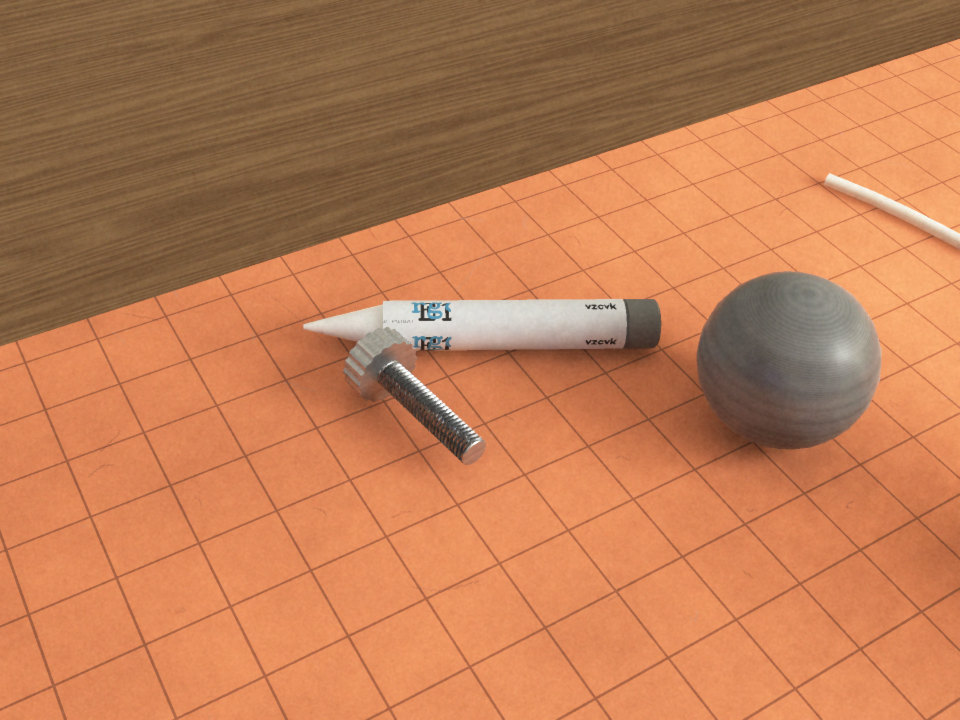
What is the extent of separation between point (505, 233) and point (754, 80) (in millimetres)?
1448

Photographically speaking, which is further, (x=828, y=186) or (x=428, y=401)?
(x=828, y=186)

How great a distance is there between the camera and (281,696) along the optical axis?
0.287m

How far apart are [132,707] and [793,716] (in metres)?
0.175

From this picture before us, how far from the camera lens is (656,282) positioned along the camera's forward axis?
1.358 feet

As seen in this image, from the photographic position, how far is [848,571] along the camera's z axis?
32.4cm

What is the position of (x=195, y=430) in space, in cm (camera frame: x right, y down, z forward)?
(-9.2, 2.3, 35.1)

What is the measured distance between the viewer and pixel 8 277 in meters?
1.335

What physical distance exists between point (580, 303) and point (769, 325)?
7.6cm

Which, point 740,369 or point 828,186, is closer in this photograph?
point 740,369

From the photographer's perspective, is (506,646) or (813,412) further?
(813,412)

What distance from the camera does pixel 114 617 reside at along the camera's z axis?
0.302 meters

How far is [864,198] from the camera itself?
0.454 meters

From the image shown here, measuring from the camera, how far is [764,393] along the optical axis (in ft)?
1.059

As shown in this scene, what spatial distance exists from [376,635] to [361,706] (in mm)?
21

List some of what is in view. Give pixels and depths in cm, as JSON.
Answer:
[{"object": "bolt", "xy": [391, 376], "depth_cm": 35.1}]

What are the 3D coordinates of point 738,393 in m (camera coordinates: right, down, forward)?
(0.078, 0.010, 0.328)

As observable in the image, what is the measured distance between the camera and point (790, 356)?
31.8cm
